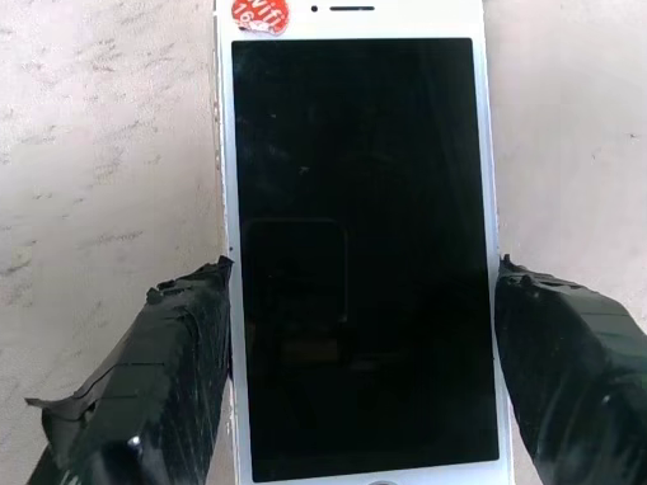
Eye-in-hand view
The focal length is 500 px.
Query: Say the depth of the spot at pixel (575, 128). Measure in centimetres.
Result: around 11.5 centimetres
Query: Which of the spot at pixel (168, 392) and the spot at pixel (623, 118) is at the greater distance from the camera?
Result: the spot at pixel (623, 118)
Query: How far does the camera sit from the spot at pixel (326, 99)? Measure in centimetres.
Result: around 9.8 centimetres
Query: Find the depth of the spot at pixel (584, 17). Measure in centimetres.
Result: around 11.7 centimetres
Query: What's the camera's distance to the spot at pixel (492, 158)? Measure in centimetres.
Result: around 10.3 centimetres
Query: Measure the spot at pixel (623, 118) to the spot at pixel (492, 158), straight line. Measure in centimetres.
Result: around 4.0 centimetres
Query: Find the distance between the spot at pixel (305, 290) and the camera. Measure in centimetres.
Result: around 9.6 centimetres
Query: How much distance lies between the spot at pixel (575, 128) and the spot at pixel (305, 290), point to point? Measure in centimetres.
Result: around 7.3 centimetres
